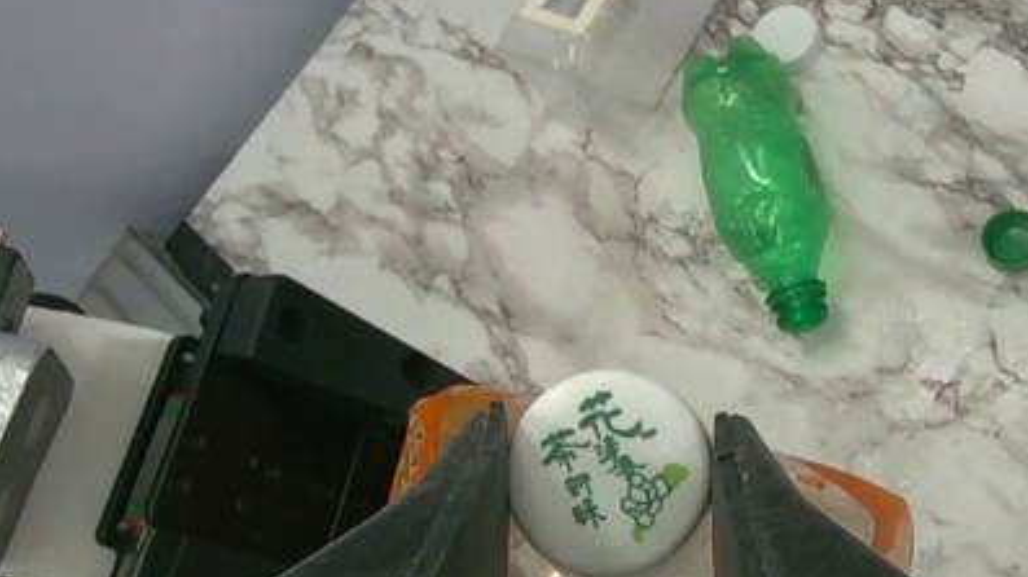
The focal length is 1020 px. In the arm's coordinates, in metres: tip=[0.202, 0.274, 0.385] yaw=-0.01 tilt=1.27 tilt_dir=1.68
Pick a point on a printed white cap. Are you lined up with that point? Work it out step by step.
Printed white cap: at (612, 461)
Spot straight below the gripper: (623, 437)
Offset right in the picture ~ 0.002 m
Offset up in the picture ~ -0.005 m
Picture right, in the arm's axes = (cos(yaw), sin(yaw)) = (cos(-0.01), sin(-0.01)) = (1.000, -0.010)
Picture up, in the arm's axes = (-sin(yaw), cos(yaw)) = (0.010, 1.000)
Move = offset right * picture right + offset up * picture up = 0.002 * (1.000, -0.010) + (-0.005) * (0.010, 1.000) = (0.002, -0.005) m
Goal = tip + move = (0.202, 0.274) + (0.002, -0.005) = (0.204, 0.269) m
Length of the move = sqrt(0.002**2 + (-0.005)**2) = 0.005 m
Lined up (within 0.02 m)? 0.005 < 0.02, so yes
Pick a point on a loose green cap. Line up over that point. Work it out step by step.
Loose green cap: at (1016, 236)
Spot straight below the gripper: (623, 437)
Offset right in the picture ~ 0.055 m
Offset up in the picture ~ 0.181 m
Picture right, in the arm's axes = (cos(yaw), sin(yaw)) = (cos(-0.01), sin(-0.01)) = (1.000, -0.010)
Picture up, in the arm's axes = (-sin(yaw), cos(yaw)) = (0.010, 1.000)
Move = offset right * picture right + offset up * picture up = 0.055 * (1.000, -0.010) + 0.181 * (0.010, 1.000) = (0.057, 0.180) m
Goal = tip + move = (0.202, 0.274) + (0.057, 0.180) = (0.259, 0.454) m
Length of the move = sqrt(0.057**2 + 0.180**2) = 0.189 m
Lined up already (within 0.02 m)? 0.189 >= 0.02, so no
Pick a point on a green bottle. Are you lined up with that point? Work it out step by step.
Green bottle: at (754, 182)
Spot straight below the gripper: (623, 437)
Offset right in the picture ~ -0.065 m (measured in the arm's xy plane; from this camera angle, the point appears right of the landing spot)
Offset up in the picture ~ 0.213 m
Picture right, in the arm's axes = (cos(yaw), sin(yaw)) = (cos(-0.01), sin(-0.01)) = (1.000, -0.010)
Picture up, in the arm's axes = (-sin(yaw), cos(yaw)) = (0.010, 1.000)
Move = offset right * picture right + offset up * picture up = -0.065 * (1.000, -0.010) + 0.213 * (0.010, 1.000) = (-0.063, 0.214) m
Goal = tip + move = (0.202, 0.274) + (-0.063, 0.214) = (0.139, 0.488) m
Length of the move = sqrt((-0.063)**2 + 0.214**2) = 0.223 m
Lined up (within 0.02 m)? 0.223 >= 0.02, so no
